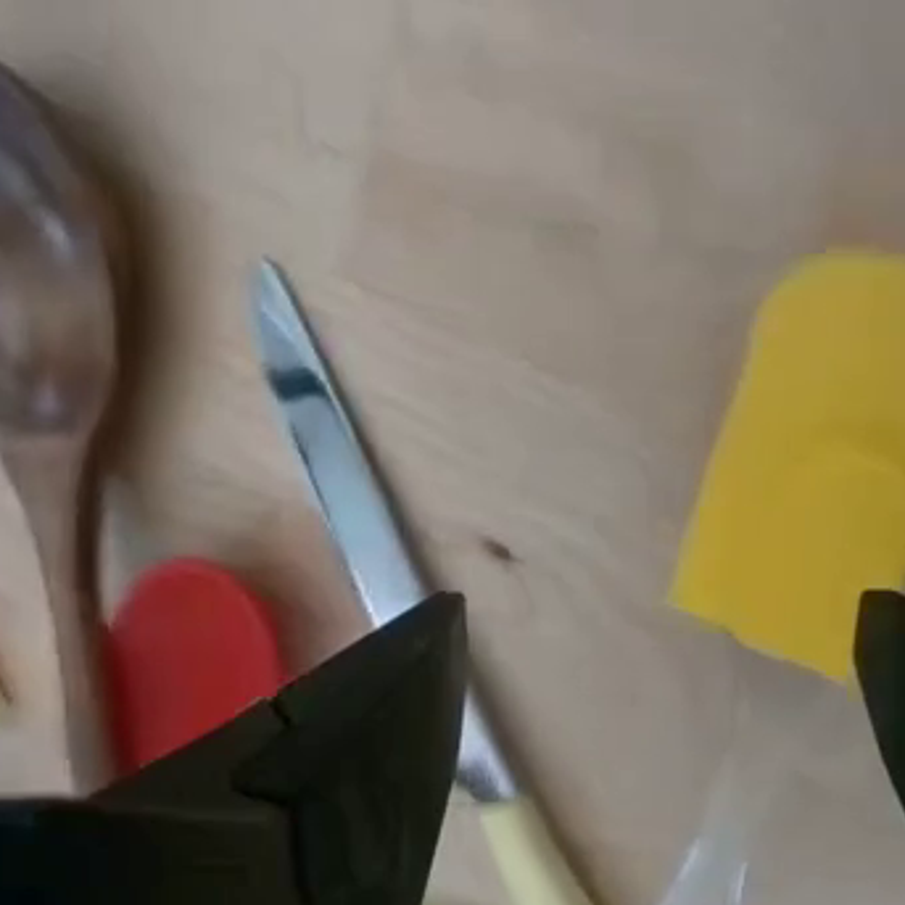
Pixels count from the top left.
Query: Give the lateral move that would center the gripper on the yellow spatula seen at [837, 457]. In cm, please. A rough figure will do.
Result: From here, 3 cm right.
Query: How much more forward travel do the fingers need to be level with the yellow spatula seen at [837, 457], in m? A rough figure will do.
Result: 0.02 m more.
